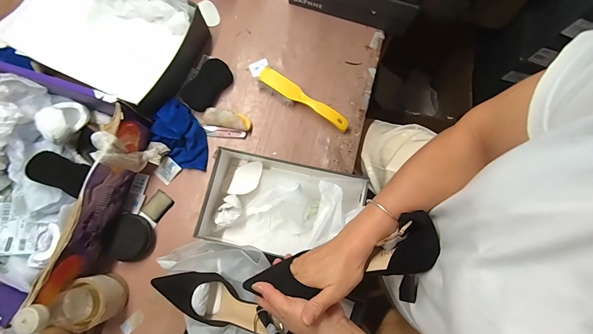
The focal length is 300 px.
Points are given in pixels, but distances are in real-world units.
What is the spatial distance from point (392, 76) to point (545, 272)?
1209 millimetres

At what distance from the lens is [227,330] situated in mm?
549

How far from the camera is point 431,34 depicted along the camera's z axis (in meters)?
1.035

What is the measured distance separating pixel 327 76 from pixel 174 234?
0.493 metres

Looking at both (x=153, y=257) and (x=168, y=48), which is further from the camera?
(x=168, y=48)

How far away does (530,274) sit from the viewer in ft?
0.713

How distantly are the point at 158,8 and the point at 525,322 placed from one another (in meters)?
0.756

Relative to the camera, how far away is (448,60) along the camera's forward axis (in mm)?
1112

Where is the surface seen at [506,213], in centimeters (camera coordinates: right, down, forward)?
(16.9, 3.8, 23.7)

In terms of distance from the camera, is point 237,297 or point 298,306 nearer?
point 298,306

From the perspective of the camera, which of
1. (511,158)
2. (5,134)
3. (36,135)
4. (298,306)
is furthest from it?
(36,135)

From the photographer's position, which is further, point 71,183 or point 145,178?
point 145,178

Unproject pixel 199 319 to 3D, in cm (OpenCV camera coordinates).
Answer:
(-17.6, 27.8, 53.8)

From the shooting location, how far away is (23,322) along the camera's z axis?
42.3 cm

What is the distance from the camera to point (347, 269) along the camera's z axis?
370mm

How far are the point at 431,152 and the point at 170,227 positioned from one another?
533 mm

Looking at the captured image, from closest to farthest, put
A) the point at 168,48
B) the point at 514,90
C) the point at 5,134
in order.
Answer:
the point at 514,90
the point at 5,134
the point at 168,48

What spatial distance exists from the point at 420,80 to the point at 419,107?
0.384 feet

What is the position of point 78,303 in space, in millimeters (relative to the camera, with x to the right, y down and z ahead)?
(-401, 251, 543)

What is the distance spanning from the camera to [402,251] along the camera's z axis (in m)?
0.354

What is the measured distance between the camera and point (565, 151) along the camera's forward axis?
214 mm

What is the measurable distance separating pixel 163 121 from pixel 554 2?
88.2 centimetres

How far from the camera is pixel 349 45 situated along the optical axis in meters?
0.714
